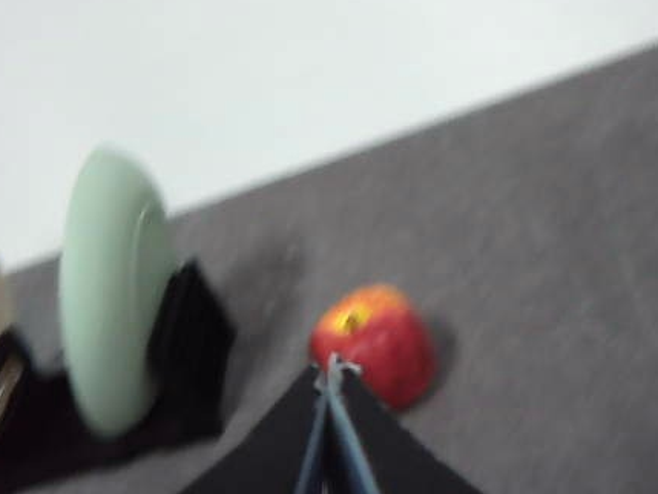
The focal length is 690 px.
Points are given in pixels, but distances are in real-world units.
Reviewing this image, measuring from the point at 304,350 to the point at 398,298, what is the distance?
122 millimetres

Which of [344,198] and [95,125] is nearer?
[344,198]

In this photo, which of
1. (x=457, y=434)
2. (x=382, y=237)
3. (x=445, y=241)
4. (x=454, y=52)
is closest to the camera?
(x=457, y=434)

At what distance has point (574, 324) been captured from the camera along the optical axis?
43.6 centimetres

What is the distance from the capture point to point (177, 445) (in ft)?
1.560

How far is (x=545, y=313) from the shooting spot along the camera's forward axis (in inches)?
17.90

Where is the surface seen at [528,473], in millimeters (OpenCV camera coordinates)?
(104, 118, 359)

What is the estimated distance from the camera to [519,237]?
0.537 meters

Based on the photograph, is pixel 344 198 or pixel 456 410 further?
pixel 344 198

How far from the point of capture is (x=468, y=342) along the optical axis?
458 mm

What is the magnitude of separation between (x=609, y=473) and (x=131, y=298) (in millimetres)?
282

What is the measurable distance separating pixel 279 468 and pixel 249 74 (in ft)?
2.372

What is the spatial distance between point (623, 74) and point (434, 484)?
71.3cm

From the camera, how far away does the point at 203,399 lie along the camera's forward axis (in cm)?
46.7

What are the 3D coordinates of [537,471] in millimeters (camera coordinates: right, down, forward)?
(108, 116, 358)

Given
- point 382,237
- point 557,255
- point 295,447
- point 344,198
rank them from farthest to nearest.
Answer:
point 344,198, point 382,237, point 557,255, point 295,447

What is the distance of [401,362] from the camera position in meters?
0.400

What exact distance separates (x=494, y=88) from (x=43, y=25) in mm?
497

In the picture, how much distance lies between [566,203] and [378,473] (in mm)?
500

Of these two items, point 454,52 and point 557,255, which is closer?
point 557,255

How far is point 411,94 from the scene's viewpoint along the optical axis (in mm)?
783

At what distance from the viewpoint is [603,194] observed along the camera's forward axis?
1.780 feet

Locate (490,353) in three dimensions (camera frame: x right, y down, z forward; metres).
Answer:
(0.103, 0.068, 0.442)
